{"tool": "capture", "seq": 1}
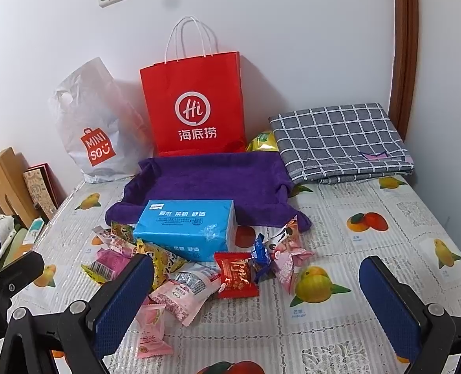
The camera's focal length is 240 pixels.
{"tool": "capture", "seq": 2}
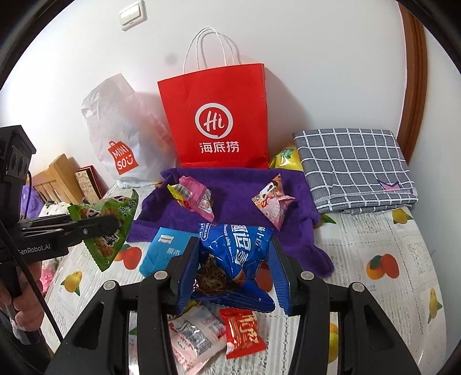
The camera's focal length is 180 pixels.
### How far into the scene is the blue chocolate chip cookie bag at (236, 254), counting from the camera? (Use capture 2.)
4.1 inches.

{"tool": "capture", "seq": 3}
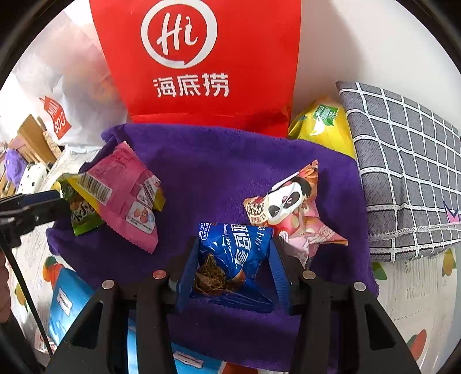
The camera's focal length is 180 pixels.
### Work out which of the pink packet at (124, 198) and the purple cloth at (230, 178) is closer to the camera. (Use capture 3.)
The pink packet.

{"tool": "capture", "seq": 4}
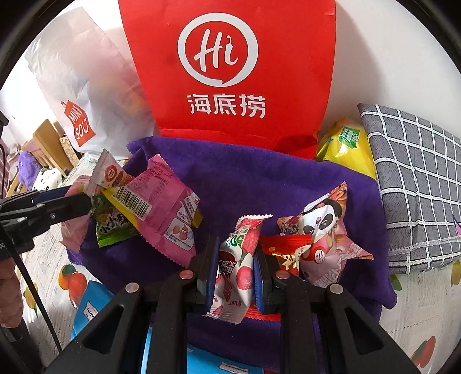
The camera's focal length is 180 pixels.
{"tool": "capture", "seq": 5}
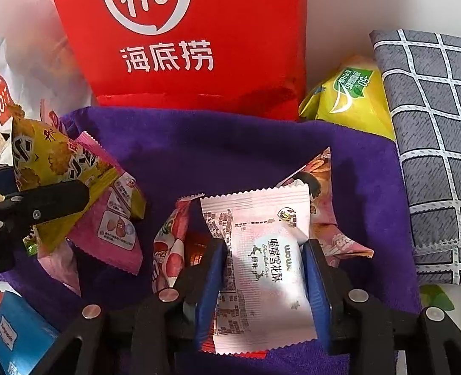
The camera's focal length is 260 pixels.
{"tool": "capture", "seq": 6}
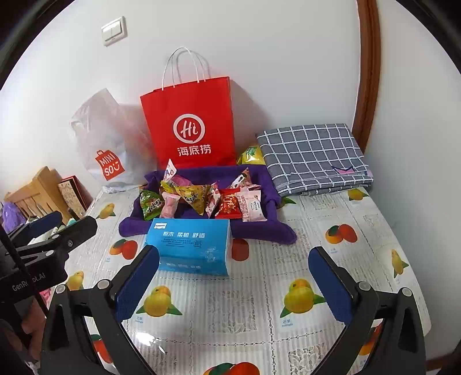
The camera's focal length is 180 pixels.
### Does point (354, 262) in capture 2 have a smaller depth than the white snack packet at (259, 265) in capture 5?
No.

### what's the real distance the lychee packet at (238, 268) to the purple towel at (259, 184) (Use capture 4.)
5.2 inches.

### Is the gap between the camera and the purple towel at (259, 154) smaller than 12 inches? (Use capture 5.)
Yes.

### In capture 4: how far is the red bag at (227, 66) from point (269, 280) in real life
7.0 inches.

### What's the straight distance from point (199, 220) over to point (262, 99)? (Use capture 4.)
5.6 inches.

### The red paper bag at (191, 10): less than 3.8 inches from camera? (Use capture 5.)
No.

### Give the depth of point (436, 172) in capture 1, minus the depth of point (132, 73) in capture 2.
4.2 inches.

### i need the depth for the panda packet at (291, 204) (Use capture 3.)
4.9 inches.

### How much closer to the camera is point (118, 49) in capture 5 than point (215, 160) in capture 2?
9.0 inches.

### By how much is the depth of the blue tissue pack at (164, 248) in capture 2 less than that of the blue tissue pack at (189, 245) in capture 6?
1.6 inches.

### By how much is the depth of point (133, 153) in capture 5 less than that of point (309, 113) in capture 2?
6.1 inches.

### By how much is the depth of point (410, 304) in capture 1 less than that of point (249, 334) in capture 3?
2.1 inches.

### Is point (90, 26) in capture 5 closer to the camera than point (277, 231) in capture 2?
Yes.

